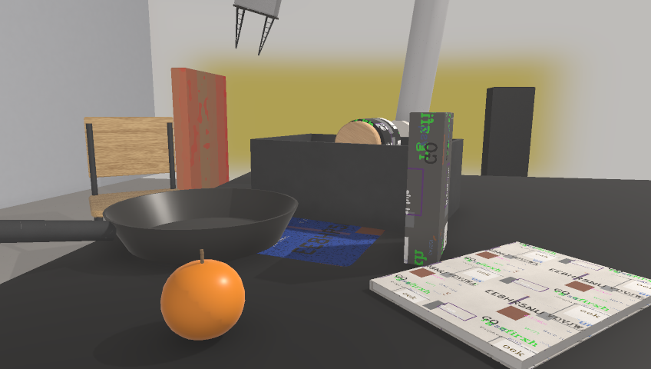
I wonder if the box seen at (427, 186) is further away from the camera than the pan seen at (175, 216).
Answer: No
Need the closer of the book seen at (517, 300) and the spot at (566, 330) to the camera.
Answer: The spot at (566, 330), it seems.
Depth check: which is nearer the camera, the spot at (303, 204) or the spot at (375, 274)?
Answer: The spot at (375, 274).
In this picture, how far from the camera is the spot at (241, 300), in centimetres?
Answer: That's 31.3cm.
Estimate the true distance between the box seen at (427, 186) and the pan seen at (175, 216). Answer in centimetres.
Answer: Roughly 37.8cm in a straight line.
In this picture, how far from the camera is the spot at (583, 277), in centimetres?
Answer: The spot at (583, 277) sits about 41.2cm away.
The spot at (596, 280) and the spot at (527, 311): which one is nearer to the camera?
Answer: Pretty sure it's the spot at (527, 311).
Determine the distance from the spot at (375, 274) to the book seen at (517, 300). Answer in centimetres.
Answer: Around 13.8cm, point to point.
